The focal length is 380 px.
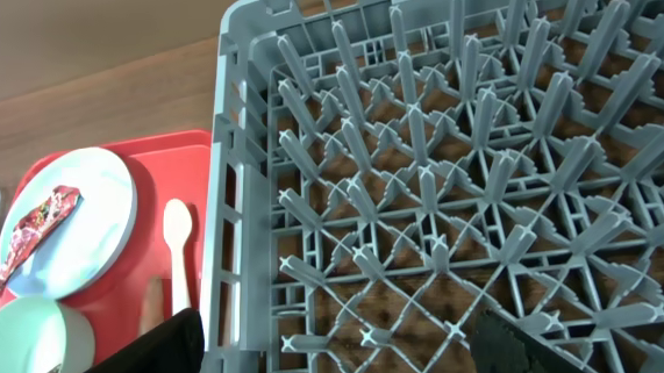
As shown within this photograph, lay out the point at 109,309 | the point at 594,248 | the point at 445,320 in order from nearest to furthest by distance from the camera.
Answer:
the point at 594,248 < the point at 445,320 < the point at 109,309

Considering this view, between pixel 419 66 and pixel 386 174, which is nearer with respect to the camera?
pixel 386 174

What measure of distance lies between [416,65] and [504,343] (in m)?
0.35

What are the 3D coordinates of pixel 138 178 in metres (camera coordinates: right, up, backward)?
(-0.227, 0.010, -0.446)

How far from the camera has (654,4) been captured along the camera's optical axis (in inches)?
13.16

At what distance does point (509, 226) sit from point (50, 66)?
0.64 meters

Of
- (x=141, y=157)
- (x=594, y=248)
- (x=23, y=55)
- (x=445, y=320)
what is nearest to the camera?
(x=594, y=248)

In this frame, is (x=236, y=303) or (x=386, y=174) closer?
(x=236, y=303)

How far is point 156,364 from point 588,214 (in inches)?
12.74

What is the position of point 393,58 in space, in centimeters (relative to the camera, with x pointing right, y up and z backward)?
(6.6, 13.6, -40.1)

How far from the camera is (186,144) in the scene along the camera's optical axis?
1.454 feet

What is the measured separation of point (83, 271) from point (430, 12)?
1.504ft

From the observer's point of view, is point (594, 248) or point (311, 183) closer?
point (594, 248)

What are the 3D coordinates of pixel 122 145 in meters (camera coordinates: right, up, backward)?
(-0.254, 0.049, -0.460)

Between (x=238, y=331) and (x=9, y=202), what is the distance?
431 millimetres

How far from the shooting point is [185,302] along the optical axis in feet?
1.18

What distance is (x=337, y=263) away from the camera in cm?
33.0

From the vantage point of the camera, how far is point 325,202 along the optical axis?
1.191 feet

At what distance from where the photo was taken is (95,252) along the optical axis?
41.1cm

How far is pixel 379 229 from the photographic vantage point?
0.34m

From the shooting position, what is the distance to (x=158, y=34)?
1.672 feet

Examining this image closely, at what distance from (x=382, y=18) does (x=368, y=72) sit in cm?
5.8

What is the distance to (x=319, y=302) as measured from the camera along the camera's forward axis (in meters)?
0.33
